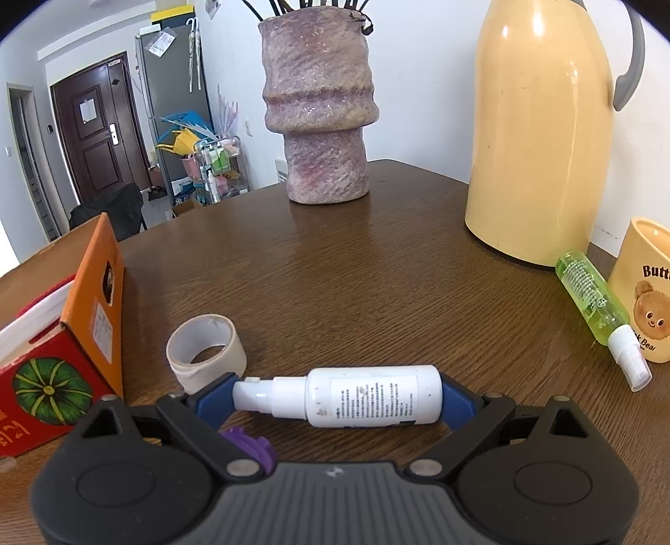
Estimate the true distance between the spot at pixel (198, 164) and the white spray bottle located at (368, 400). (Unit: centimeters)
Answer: Straight line: 221.1 centimeters.
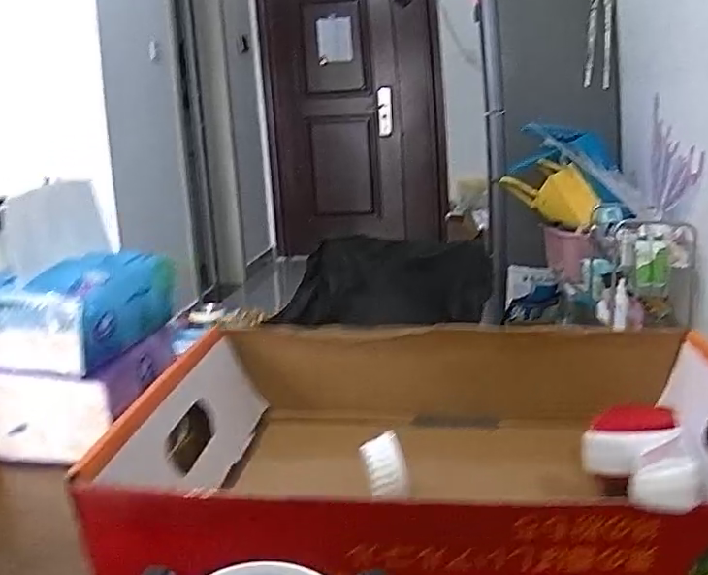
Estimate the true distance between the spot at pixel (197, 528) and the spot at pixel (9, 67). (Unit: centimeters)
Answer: Straight line: 286.0 centimeters.
